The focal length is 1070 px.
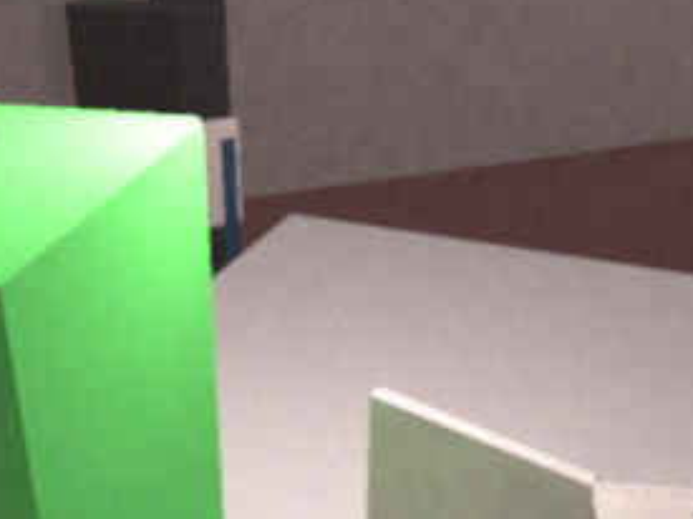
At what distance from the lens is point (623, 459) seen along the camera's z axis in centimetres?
127.9

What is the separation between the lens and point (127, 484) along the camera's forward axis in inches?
30.60

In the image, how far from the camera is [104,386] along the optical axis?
724 mm

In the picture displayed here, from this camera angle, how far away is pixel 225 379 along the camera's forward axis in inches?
56.62

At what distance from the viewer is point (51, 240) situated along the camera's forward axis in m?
0.640

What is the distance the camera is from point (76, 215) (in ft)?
2.222
